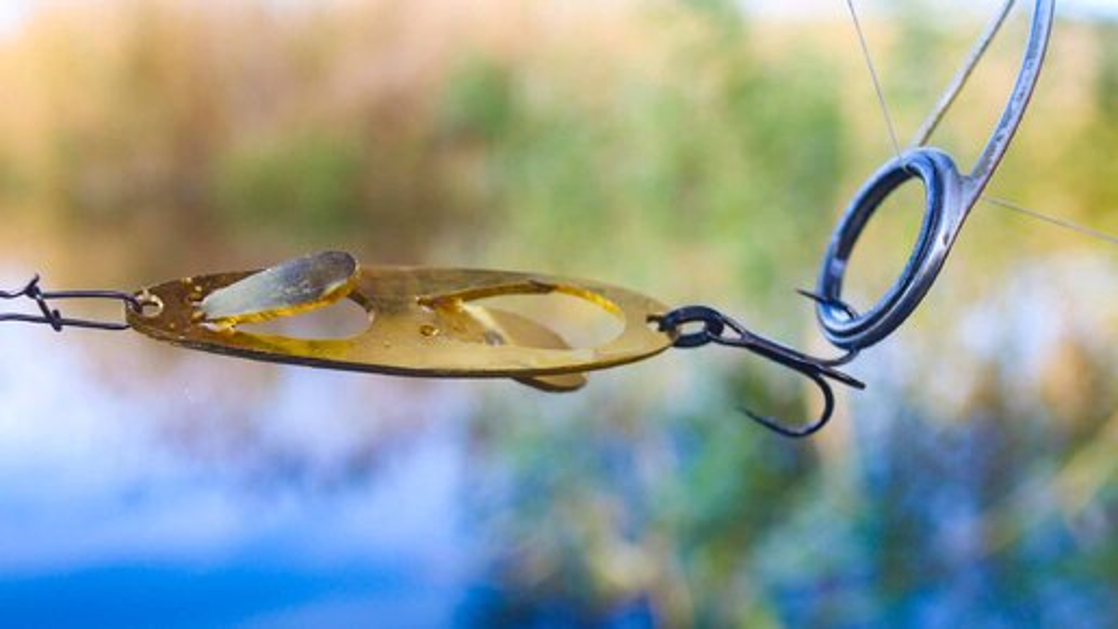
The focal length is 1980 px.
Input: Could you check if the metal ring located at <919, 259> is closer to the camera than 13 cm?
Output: no
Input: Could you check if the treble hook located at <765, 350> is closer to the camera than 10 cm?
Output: no
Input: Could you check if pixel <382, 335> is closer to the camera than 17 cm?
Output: no
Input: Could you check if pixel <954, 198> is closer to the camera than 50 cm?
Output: yes
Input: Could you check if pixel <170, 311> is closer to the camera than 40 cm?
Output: yes
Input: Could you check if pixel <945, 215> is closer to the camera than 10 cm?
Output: no
